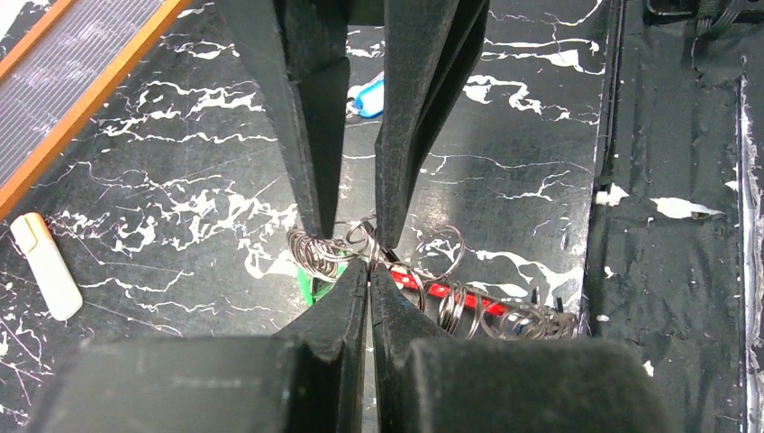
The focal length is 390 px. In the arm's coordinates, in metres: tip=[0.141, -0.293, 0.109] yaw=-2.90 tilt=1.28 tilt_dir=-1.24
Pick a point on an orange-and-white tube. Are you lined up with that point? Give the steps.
Orange-and-white tube: pixel (35, 243)
Where the gripper would land if lowered vertically: (413, 308)
Gap right in the image ≈ -0.318 m
Gap up in the image ≈ 0.064 m
Image right, in the arm's axes = (cos(yaw), sin(yaw)) = (cos(-2.90), sin(-2.90)) = (-0.971, -0.239)
Image up, in the arm's axes = (-sin(yaw), cos(yaw)) = (0.239, -0.971)
Move = gap right * image right + gap up * image up = -0.318 * (-0.971, -0.239) + 0.064 * (0.239, -0.971) = (0.324, 0.014) m
Goal = tip + move = (0.141, -0.293) + (0.324, 0.014) = (0.465, -0.279) m
Distance to move = sqrt(0.324^2 + 0.014^2) = 0.324 m
Lined up (within 0.02 m)? 0.324 >= 0.02, so no
